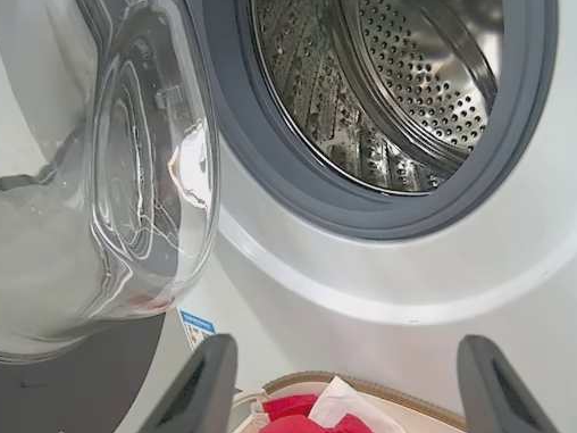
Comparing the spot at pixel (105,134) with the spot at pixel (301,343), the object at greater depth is the spot at pixel (301,343).
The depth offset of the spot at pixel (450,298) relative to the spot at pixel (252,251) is -14.3 cm.
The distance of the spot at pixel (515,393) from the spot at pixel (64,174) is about 32.7 cm.
